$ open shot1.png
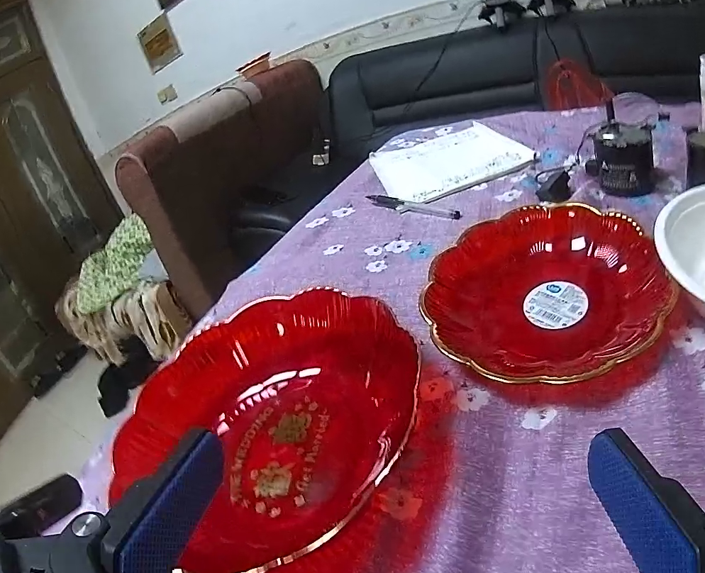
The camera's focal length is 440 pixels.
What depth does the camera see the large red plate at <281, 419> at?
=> Approx. 27.3 cm
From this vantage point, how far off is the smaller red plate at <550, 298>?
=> Approx. 26.6 cm
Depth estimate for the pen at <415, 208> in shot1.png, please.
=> Approx. 44.3 cm
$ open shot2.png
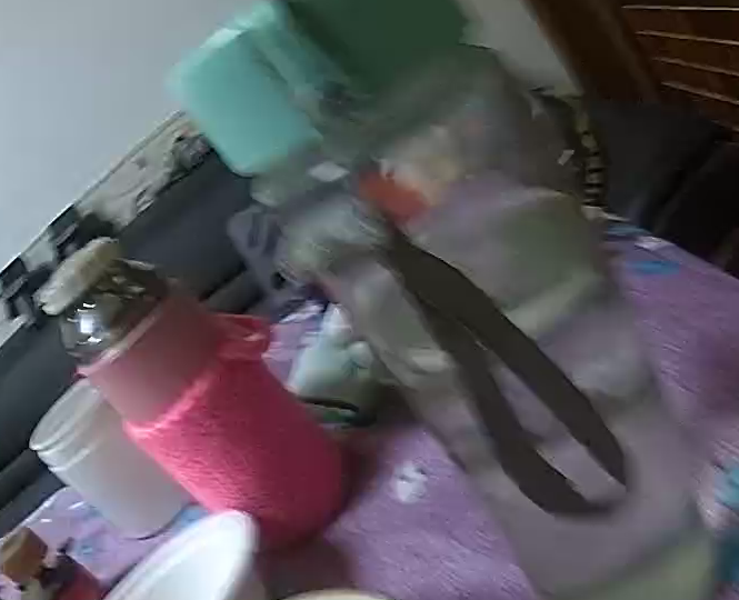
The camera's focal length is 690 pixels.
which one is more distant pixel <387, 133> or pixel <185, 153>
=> Pixel <185, 153>
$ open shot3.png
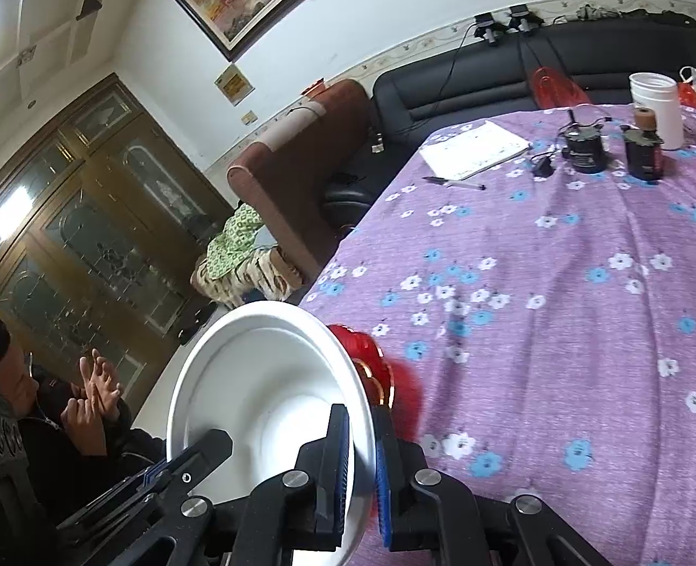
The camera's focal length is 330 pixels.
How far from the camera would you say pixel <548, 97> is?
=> Approx. 73.1 cm
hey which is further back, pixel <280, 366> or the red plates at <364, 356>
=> The red plates at <364, 356>
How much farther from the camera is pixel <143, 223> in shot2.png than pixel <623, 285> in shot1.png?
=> 125.8 cm
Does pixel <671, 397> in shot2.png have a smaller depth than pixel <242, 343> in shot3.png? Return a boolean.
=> False
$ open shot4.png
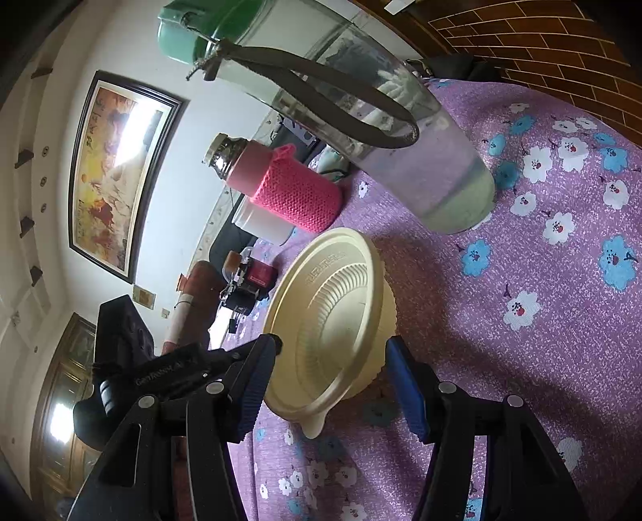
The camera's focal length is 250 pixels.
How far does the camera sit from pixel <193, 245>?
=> Approx. 185.5 cm
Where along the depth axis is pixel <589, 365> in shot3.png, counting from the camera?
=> Approx. 20.5 cm
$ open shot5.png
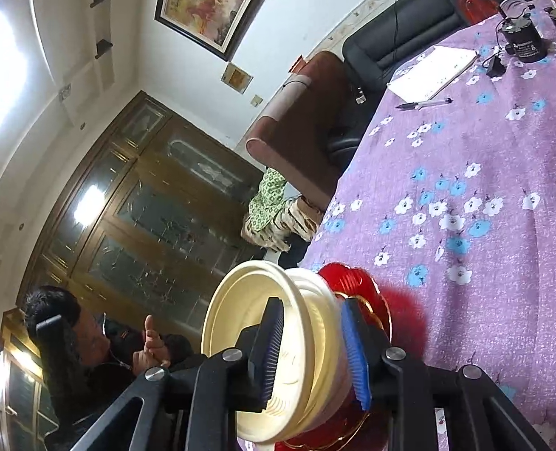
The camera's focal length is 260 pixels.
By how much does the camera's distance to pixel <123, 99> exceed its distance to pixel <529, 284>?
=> Approx. 266.5 cm
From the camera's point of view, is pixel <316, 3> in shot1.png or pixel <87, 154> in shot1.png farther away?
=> Pixel <87, 154> in shot1.png
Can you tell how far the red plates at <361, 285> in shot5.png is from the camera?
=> Approx. 20.6 cm
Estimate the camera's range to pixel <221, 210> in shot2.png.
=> Approx. 144.0 cm
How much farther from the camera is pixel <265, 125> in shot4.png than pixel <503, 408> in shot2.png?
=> 117.1 cm
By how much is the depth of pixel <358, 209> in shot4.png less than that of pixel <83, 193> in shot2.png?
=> 130.9 cm
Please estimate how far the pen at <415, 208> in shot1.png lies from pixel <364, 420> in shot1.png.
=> Approx. 25.9 cm
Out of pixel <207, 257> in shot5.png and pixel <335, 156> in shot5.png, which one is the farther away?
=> Pixel <207, 257> in shot5.png
